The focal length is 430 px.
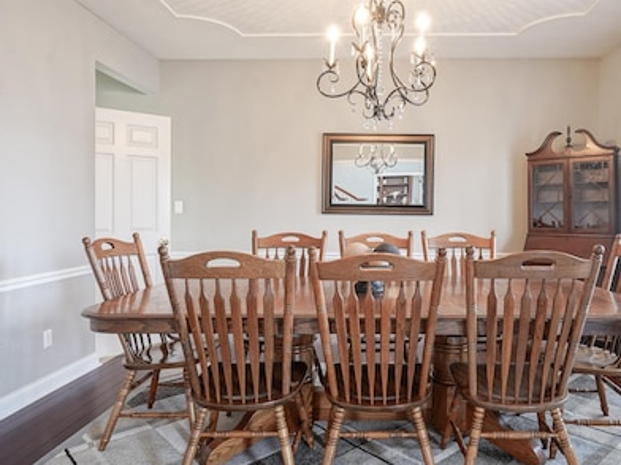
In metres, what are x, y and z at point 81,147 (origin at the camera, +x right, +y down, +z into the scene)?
(-1.65, -0.62, 3.44)

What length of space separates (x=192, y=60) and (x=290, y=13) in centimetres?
152

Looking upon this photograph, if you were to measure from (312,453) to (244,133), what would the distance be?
318cm

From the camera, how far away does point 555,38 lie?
11.2 ft

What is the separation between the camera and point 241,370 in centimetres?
160

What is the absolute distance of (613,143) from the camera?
139 inches

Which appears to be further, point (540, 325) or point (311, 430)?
point (311, 430)

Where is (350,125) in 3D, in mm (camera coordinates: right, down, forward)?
(428, -1052, 4196)

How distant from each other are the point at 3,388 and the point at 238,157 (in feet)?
8.40

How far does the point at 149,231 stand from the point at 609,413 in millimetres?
3838

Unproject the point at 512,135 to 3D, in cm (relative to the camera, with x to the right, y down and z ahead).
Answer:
(199, -95, 393)

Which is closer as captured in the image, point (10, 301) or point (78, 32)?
point (10, 301)

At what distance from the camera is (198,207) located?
14.6 feet

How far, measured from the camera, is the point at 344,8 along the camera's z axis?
3166 millimetres

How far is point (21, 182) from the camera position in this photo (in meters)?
2.90

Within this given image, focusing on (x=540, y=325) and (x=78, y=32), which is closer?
(x=540, y=325)

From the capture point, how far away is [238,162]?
438 centimetres

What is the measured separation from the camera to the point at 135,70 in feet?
13.5

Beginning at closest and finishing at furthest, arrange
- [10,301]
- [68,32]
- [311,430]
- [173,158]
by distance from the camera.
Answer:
[311,430]
[10,301]
[68,32]
[173,158]

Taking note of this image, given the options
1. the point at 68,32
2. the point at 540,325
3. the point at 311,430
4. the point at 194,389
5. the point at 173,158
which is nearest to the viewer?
the point at 540,325

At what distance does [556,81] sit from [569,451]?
3585mm

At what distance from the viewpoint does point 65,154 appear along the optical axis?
3.28m

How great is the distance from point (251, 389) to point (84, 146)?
102 inches
